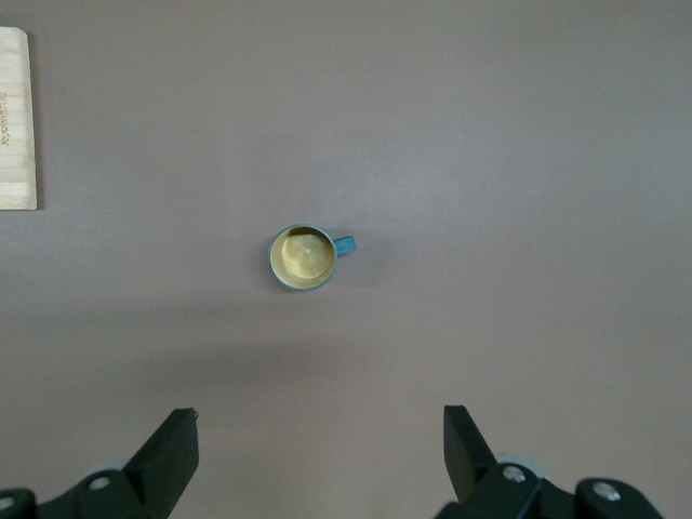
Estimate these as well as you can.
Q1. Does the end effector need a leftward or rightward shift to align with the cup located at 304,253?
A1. I'm going with left.

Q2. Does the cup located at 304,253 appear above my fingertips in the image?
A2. Yes.

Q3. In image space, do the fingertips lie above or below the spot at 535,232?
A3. The fingertips appear below the spot at 535,232 in the picture.

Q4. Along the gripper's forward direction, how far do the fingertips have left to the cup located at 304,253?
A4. 42.0 centimetres in the pointing direction.

